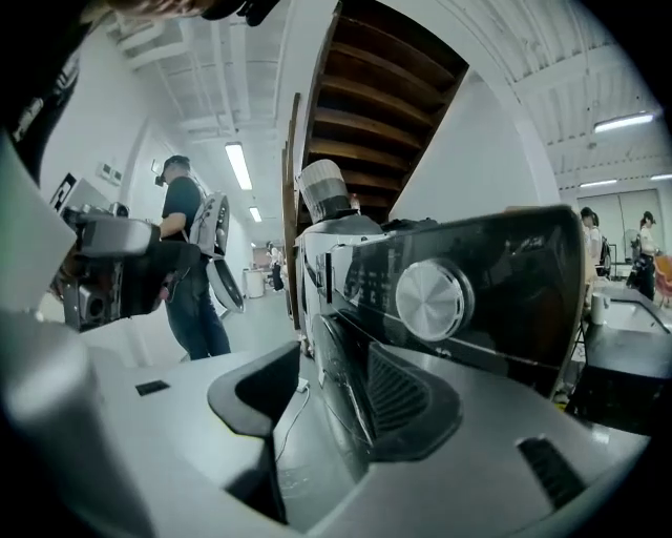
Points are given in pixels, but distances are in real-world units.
Input: distance from the spot at pixel (473, 291) to the spot at pixel (387, 153)? Roughly is fine.
Output: about 188cm
Input: Where in the image do you see the control knob, and how far from the camera (in centimeters)?
Output: (433, 298), 11cm
Input: distance between the spot at pixel (330, 156) and the spot at pixel (441, 264)? Roughly is fine.
Output: about 155cm
